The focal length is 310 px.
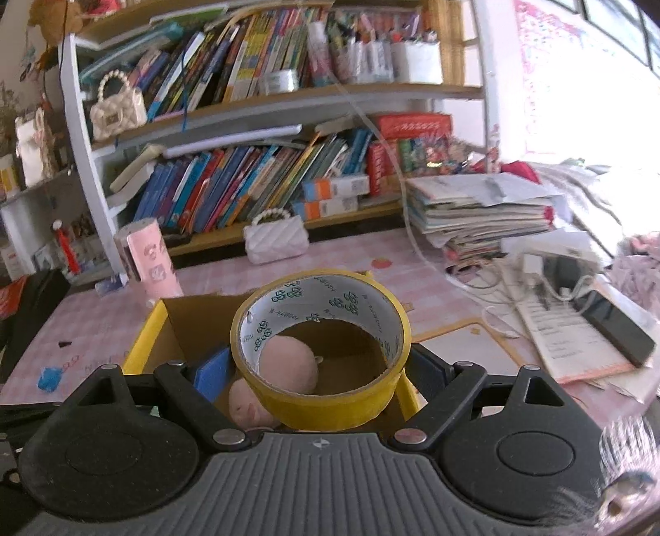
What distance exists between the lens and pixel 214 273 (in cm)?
60.9

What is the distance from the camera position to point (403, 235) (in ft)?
2.13

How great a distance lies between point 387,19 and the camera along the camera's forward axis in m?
0.53

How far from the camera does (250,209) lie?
721mm

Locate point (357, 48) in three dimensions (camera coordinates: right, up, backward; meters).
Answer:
(0.077, 0.451, -0.492)

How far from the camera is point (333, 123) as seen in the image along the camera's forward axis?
2.282ft

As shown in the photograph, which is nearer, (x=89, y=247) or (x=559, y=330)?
(x=559, y=330)

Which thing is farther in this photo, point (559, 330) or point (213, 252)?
point (213, 252)

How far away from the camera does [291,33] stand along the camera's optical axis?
52.4 centimetres

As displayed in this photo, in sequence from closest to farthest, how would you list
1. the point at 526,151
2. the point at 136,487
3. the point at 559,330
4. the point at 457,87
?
the point at 136,487 < the point at 559,330 < the point at 457,87 < the point at 526,151

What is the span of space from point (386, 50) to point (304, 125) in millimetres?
271

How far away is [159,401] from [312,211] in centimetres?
63.2

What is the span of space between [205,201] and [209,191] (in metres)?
0.03

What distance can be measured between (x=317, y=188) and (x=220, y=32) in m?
0.43

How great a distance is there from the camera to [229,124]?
26.21 inches

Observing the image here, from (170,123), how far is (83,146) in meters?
0.21

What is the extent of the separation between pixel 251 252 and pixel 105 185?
40.6 centimetres

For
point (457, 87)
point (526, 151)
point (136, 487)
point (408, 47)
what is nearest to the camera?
point (136, 487)

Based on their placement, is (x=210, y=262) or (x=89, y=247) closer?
(x=210, y=262)

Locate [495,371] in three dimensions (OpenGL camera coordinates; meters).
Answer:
(0.211, -0.115, -0.313)

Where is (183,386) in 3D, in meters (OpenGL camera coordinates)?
(-0.036, -0.029, -0.073)

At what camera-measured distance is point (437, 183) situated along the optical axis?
562 mm

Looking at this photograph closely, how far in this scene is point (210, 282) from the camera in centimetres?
58.4
